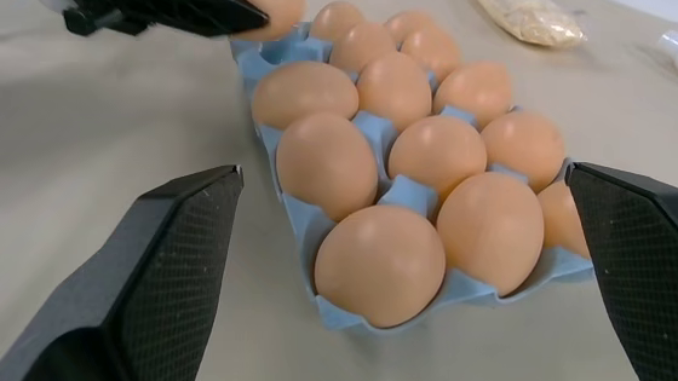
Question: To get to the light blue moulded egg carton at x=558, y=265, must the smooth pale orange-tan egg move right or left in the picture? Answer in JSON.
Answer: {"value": "right"}

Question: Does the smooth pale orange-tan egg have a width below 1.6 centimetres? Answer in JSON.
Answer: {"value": false}

